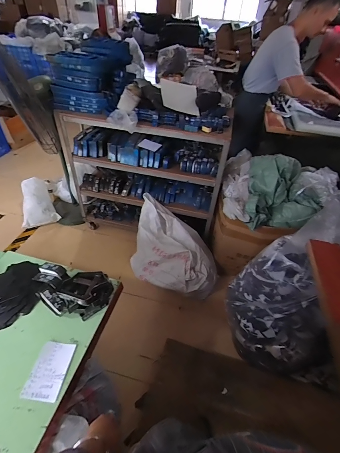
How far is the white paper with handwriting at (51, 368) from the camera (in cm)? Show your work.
Endpoints: (59, 342), (36, 401)
Physical size: about 19.0 cm
Size in pixels = sqrt((59 - 36)^2 + (401 - 342)^2) = 63 px
Focal length: about 240 px
Depth = focal length * physical size / size in pixels = 240 * 19.0 / 63 = 72.4 cm
